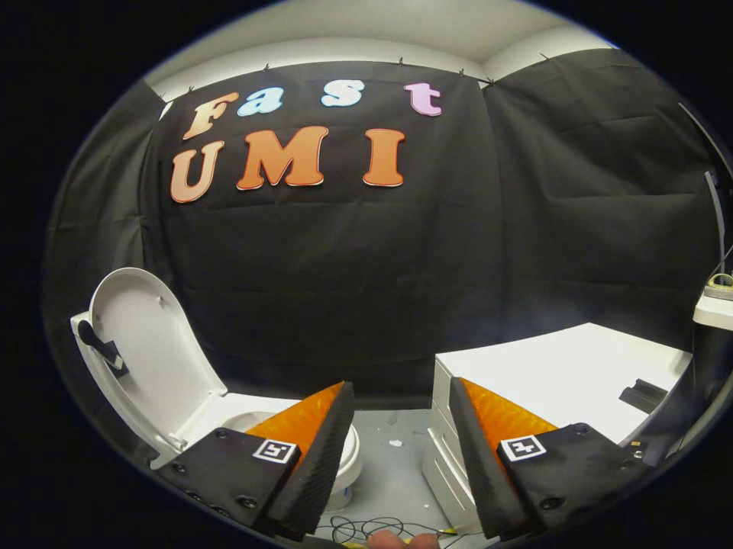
Find the black cloth wall. Give the pixel, then the depth in cm.

[366, 282], 117cm

Measure the surface at [421, 265] to the surface at [409, 278], straight line. Reply in plain English.

approx 9cm

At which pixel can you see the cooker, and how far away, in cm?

I can't see the cooker here.

Tell me if the surface at [362, 146] is beyond 66cm from the camera.

yep

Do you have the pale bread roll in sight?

nope

